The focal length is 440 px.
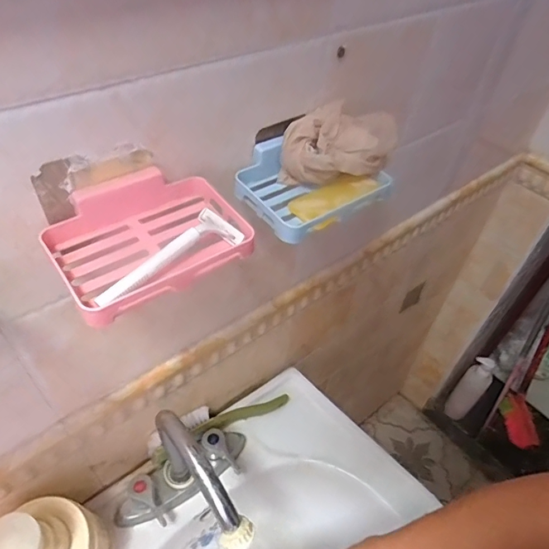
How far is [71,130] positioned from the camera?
0.26 metres

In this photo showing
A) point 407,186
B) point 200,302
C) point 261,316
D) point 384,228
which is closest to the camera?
point 200,302

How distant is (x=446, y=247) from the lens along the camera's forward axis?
3.334ft

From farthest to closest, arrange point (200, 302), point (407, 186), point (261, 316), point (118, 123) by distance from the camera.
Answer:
point (407, 186)
point (261, 316)
point (200, 302)
point (118, 123)

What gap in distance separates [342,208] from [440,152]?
600mm

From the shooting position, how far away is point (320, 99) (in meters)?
0.38

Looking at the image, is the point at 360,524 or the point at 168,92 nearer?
the point at 168,92

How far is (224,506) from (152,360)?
0.17 m

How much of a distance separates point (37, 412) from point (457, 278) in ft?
3.01

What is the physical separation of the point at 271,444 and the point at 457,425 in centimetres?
90.7

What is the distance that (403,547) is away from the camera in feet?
1.24

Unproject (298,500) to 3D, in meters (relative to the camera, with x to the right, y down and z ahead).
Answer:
(0.033, 0.313, 0.609)

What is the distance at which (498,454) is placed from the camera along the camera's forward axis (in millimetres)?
1250

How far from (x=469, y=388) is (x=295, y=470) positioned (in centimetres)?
82.3

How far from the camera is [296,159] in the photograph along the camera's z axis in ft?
1.17

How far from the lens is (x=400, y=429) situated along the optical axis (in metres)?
1.38

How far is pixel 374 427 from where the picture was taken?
139.2 centimetres

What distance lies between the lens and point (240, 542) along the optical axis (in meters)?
0.36

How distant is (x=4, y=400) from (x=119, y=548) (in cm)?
26.2

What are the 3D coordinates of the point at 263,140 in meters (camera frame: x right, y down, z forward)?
(-0.010, -0.113, 0.368)

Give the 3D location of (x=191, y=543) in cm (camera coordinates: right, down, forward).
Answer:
(-10.7, 34.8, 56.8)

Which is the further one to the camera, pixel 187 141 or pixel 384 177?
pixel 384 177

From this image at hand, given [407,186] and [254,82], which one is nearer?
[254,82]
